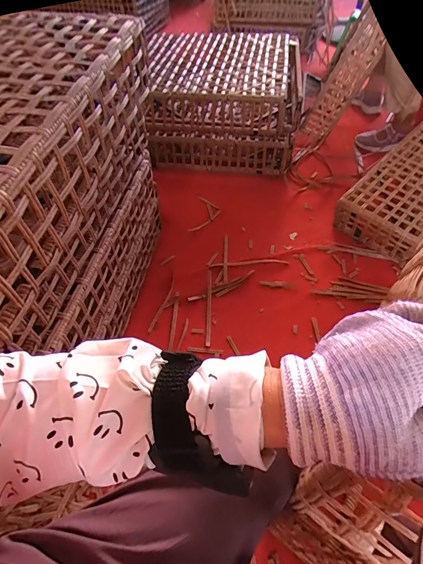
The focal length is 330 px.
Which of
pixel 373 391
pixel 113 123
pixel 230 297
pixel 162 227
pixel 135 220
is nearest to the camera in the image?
pixel 373 391

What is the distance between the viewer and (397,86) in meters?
1.23

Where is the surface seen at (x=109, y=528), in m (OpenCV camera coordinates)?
(-0.093, 0.225, 0.299)

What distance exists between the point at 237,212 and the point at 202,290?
0.40 meters

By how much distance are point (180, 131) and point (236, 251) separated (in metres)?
0.56

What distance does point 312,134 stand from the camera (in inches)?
59.94

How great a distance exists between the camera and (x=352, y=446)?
0.14 metres

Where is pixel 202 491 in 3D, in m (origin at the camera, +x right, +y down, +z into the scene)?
(-0.009, 0.199, 0.312)

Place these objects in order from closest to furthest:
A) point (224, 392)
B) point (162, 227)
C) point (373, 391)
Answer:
point (373, 391) → point (224, 392) → point (162, 227)

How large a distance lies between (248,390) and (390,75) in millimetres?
1513

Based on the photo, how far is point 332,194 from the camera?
51.90 inches

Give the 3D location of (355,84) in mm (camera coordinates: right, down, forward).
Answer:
(588, -809, 1348)

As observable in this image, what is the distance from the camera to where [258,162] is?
1.32 m

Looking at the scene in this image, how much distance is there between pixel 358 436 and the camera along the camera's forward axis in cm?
14.2

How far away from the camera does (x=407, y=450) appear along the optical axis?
5.29 inches

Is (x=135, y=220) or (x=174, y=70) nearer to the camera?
(x=135, y=220)

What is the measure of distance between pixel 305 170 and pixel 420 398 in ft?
4.61

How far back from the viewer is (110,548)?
11.17 inches

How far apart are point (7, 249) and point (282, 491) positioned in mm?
383

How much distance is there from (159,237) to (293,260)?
1.491 ft

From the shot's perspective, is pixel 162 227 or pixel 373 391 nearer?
pixel 373 391

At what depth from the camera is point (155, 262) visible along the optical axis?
1064 millimetres

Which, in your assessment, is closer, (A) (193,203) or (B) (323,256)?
(B) (323,256)
